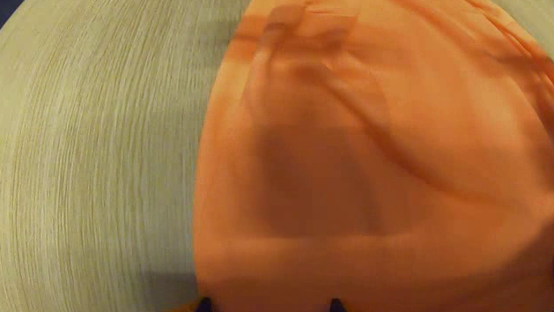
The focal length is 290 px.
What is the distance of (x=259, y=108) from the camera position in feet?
0.51

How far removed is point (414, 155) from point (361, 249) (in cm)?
6.7

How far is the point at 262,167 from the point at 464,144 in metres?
0.13

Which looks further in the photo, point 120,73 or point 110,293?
point 120,73

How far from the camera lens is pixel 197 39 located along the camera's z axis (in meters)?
0.18

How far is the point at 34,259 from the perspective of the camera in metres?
0.13

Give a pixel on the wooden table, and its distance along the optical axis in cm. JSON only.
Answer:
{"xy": [77, 149], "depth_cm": 15.5}

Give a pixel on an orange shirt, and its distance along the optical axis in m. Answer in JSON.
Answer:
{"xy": [394, 149], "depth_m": 0.150}

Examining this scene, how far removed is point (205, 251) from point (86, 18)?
0.27m

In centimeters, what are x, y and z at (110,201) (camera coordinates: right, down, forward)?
(-9.9, 2.8, 14.5)

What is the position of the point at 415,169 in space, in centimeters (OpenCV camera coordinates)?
(7.9, 0.7, 14.7)

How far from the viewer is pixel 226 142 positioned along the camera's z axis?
15.4cm

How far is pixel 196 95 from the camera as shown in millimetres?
166

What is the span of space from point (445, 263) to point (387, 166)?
72mm

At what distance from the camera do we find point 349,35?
0.17m

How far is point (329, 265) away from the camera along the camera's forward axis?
13.1 cm

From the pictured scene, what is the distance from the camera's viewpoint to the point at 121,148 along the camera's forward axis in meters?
0.15

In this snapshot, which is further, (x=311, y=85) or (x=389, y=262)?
(x=311, y=85)
